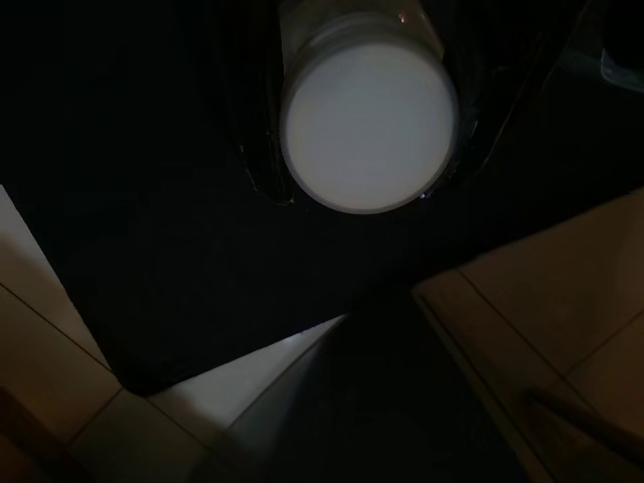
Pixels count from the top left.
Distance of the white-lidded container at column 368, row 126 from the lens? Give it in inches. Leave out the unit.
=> 2.9
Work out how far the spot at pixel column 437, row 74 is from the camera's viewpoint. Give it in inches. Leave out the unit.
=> 2.7
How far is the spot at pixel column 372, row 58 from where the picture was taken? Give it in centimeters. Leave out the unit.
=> 6.9
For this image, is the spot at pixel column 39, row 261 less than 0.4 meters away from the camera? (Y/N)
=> N
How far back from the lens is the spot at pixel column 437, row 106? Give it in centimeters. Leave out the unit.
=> 7.1
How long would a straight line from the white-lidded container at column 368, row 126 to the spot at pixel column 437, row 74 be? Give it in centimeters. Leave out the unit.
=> 1.5
